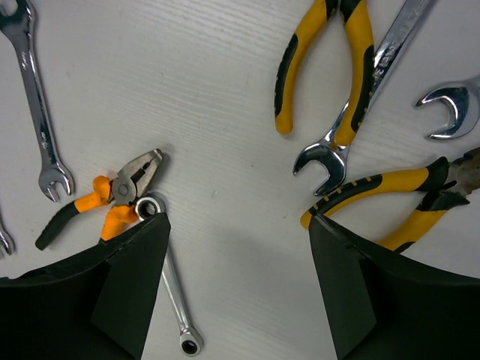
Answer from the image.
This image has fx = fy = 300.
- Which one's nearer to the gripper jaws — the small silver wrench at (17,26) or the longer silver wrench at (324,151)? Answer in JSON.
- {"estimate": "longer silver wrench"}
